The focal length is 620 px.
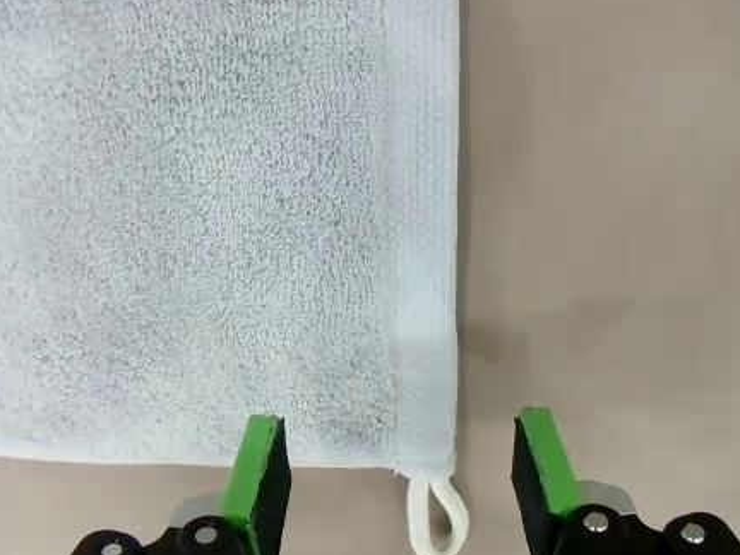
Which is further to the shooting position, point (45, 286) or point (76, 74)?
point (45, 286)

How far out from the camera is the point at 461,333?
16.3cm

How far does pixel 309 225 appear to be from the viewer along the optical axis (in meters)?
0.153

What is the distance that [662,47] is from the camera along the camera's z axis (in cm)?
13.3

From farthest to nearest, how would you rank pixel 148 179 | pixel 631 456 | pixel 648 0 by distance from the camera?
pixel 631 456 → pixel 148 179 → pixel 648 0

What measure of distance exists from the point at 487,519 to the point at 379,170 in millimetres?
116

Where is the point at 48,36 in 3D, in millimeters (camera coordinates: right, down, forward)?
(-83, -61, 137)

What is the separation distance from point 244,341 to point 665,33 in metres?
0.135

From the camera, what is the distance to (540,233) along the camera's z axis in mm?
152

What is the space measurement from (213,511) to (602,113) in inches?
4.86

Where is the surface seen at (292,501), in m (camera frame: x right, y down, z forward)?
(-0.025, 0.070, 0.187)

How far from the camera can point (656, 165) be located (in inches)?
5.66

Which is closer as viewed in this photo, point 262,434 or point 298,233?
point 262,434

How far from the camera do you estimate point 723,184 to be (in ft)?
0.473

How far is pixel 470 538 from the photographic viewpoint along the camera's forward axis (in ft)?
0.627

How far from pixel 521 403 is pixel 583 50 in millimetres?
97

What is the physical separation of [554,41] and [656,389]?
10.3 cm

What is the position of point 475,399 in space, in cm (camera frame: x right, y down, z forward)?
(2.9, 3.4, 17.0)

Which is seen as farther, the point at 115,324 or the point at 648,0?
the point at 115,324

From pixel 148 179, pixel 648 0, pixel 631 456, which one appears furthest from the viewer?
pixel 631 456

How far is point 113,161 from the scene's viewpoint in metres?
0.149

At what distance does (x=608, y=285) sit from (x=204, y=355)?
111 millimetres

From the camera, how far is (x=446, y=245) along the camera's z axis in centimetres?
15.4
